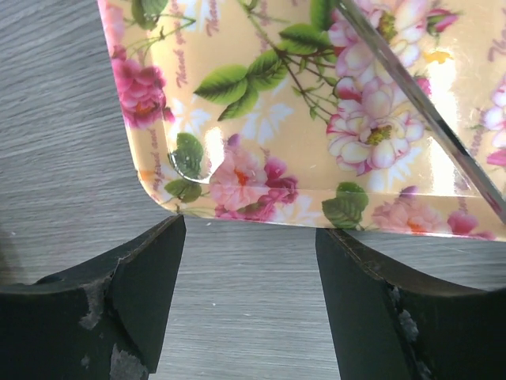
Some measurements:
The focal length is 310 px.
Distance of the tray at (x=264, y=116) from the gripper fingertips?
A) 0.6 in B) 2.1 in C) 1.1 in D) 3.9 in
B)
